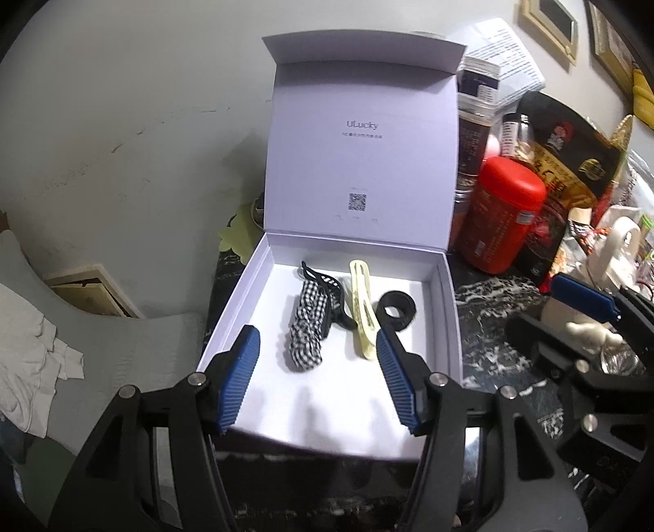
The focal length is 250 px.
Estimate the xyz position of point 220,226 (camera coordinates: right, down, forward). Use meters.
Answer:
(-0.202, -0.072, 0.481)

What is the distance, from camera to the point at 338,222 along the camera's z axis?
28.8 cm

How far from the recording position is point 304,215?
29.4cm

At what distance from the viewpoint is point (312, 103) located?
25.5cm

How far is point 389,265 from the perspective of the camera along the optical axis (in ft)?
1.001

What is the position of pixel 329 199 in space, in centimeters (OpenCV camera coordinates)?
(1.1, -7.2, 28.2)

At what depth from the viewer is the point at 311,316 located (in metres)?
0.254

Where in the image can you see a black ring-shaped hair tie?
(396,308)

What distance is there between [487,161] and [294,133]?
255 millimetres

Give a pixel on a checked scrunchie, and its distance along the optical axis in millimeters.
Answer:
(307, 327), 241 millimeters

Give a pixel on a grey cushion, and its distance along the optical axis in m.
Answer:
[155,348], 0.549 m

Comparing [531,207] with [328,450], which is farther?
[531,207]

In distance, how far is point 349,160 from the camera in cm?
26.5

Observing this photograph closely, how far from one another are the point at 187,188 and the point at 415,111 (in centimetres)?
40.3

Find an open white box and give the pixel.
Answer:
(229, 327)

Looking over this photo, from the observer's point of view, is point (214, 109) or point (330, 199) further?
point (214, 109)

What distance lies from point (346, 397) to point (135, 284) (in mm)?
648

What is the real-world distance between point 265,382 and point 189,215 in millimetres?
372

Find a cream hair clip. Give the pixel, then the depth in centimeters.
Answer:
(362, 307), 26.7 centimeters

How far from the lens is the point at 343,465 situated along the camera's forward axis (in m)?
0.172

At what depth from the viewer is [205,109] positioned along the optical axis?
0.320 meters

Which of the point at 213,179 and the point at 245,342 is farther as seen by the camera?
the point at 213,179
